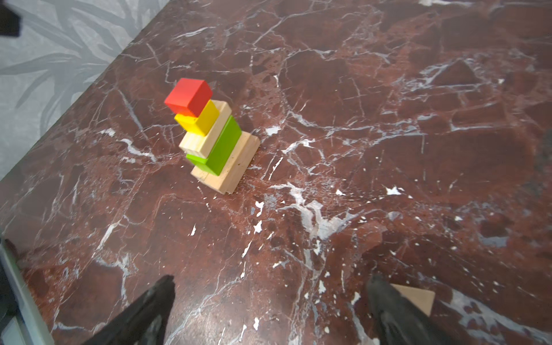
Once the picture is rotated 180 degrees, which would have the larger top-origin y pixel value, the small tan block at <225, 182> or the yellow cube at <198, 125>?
the yellow cube
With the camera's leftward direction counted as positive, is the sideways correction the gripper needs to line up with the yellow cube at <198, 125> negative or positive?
positive
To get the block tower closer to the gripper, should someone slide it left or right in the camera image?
right
